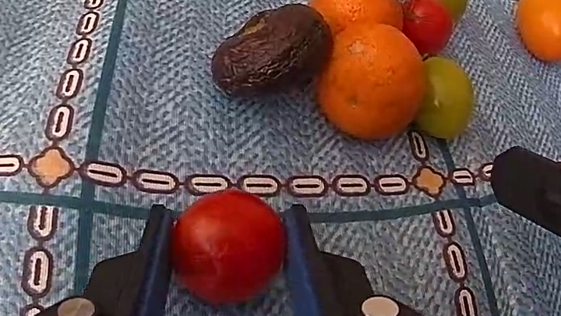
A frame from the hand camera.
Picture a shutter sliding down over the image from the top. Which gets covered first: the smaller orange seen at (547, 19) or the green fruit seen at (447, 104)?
The smaller orange.
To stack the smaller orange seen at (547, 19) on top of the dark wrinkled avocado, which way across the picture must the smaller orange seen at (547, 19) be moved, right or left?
Left.
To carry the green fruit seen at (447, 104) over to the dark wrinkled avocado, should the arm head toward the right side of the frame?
No.
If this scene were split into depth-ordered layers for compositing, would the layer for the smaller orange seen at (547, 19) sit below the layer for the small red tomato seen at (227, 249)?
Yes.
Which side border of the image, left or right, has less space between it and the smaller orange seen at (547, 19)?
Right.
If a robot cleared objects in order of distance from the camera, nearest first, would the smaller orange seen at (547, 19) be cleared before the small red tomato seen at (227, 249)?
No.
